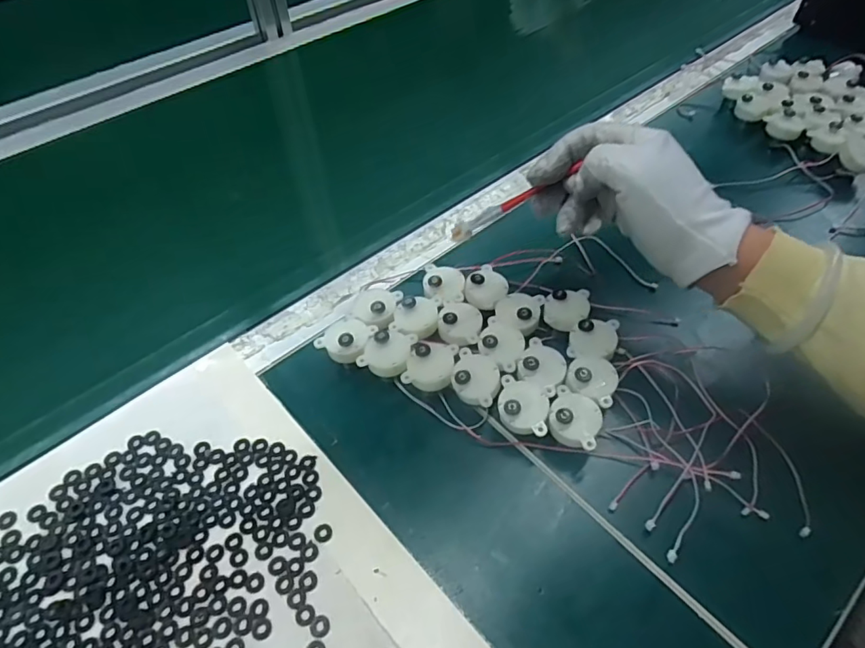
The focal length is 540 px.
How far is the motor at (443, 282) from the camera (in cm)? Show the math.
Edges: (422, 284), (464, 284)
Actual size ≈ 3.3 cm
Size in pixels = 464 - 422 = 42 px
Distance from the camera = focal length × actual size / size in pixels = 540 × 3.3 / 42 = 42.4 cm
